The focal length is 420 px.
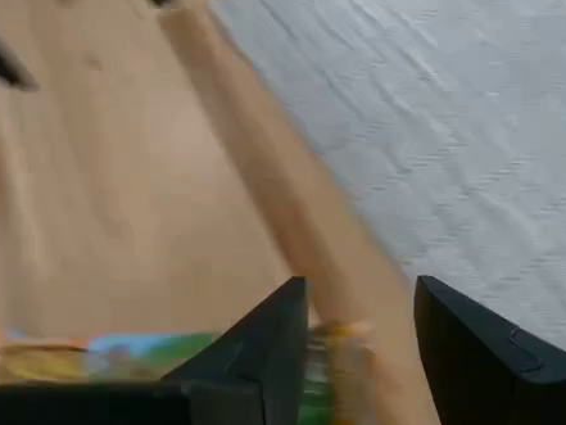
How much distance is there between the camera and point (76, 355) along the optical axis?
5.50 inches

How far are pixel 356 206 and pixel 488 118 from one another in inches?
2.74

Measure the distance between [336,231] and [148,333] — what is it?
78 mm

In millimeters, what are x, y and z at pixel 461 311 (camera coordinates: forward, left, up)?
(78, -35, -19)

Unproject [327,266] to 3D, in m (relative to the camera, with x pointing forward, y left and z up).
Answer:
(0.153, -0.017, -0.020)

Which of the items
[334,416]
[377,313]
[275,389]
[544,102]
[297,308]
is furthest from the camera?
[544,102]

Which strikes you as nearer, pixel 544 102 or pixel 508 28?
pixel 544 102

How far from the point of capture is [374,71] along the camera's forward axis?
191 mm

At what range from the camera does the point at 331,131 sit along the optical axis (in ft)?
0.591

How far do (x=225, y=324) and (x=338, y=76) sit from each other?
0.121 meters

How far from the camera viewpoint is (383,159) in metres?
0.170

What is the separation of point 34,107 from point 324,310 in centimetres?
17.4

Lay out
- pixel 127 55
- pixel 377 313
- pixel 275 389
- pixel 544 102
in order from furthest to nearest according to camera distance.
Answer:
1. pixel 127 55
2. pixel 544 102
3. pixel 377 313
4. pixel 275 389

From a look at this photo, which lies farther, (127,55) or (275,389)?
(127,55)

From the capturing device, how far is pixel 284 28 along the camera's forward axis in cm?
21.3

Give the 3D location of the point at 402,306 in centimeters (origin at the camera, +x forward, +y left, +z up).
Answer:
(14.3, -4.2, -3.3)

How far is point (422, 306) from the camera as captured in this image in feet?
0.297

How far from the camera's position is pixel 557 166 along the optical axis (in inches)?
6.11

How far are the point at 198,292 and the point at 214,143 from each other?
6.7 cm

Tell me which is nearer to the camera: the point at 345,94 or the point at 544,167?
the point at 544,167

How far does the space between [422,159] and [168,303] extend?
0.114 metres

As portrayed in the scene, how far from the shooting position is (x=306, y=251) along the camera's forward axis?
158mm

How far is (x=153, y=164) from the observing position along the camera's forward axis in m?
0.188
